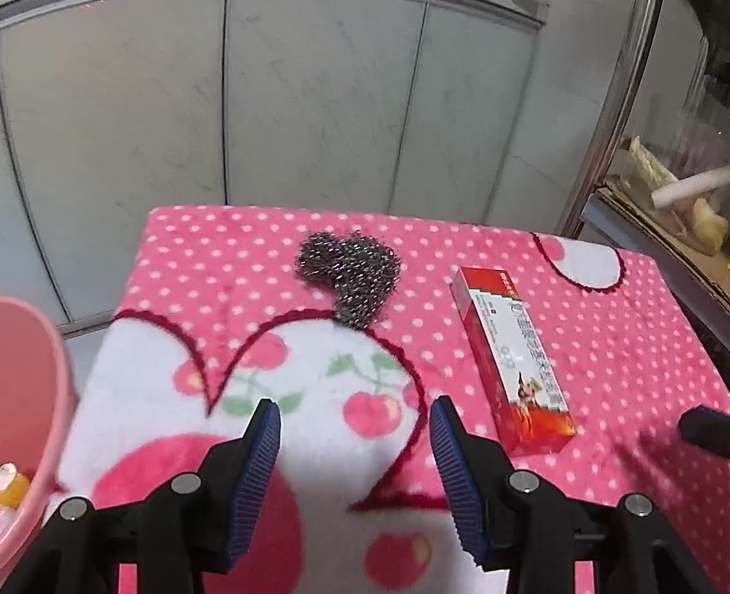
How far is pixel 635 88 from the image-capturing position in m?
0.365

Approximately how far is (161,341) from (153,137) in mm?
532

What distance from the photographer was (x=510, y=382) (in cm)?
20.8

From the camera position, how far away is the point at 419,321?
0.265 meters

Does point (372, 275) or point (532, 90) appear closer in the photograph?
point (372, 275)

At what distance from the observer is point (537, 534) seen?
0.060 m

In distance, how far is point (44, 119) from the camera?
0.440 m

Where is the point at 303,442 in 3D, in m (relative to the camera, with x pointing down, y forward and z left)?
(0.073, 0.190, 0.031)

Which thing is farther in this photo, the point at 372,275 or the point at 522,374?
the point at 372,275

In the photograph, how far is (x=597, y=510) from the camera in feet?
0.227

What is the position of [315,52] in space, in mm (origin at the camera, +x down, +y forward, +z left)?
(-444, 620, 87)

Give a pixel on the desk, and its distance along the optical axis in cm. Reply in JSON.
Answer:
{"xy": [652, 360], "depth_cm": 27.2}

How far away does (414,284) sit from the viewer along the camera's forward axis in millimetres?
291

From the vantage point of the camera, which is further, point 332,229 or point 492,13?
point 492,13

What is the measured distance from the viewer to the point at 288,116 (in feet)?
2.249

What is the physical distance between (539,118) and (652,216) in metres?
0.624

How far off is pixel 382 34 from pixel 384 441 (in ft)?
2.426

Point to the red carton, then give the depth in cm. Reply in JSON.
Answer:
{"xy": [513, 357], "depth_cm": 22.2}

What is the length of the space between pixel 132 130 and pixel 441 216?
2.650ft
